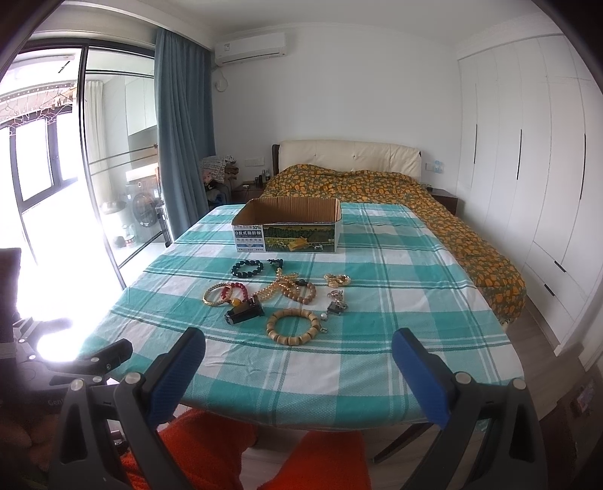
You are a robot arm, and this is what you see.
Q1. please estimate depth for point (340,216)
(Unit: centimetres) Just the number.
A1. 59.6

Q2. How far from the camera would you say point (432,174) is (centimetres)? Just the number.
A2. 238.7

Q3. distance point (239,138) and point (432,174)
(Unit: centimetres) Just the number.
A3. 243.4

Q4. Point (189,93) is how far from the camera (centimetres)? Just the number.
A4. 177.0

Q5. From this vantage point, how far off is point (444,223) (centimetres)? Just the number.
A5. 145.2

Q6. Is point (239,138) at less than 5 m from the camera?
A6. yes

